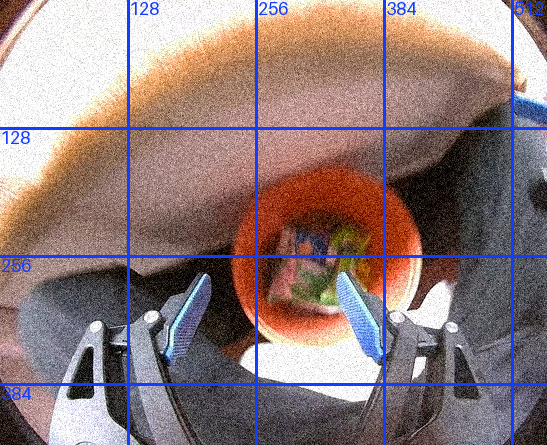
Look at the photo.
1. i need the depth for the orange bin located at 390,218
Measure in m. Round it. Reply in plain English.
Maybe 0.27 metres.
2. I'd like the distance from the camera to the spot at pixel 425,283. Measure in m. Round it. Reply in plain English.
The depth is 0.28 metres.
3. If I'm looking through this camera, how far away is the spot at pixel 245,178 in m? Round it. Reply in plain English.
Depth: 0.20 metres.
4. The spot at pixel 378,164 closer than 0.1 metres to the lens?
no
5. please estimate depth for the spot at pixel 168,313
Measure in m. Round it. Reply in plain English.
It's 0.07 metres away.
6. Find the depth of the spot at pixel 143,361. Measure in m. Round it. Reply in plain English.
Maybe 0.04 metres.
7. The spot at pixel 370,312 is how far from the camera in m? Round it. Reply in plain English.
The depth is 0.07 metres.
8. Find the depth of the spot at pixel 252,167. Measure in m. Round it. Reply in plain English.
Roughly 0.19 metres.
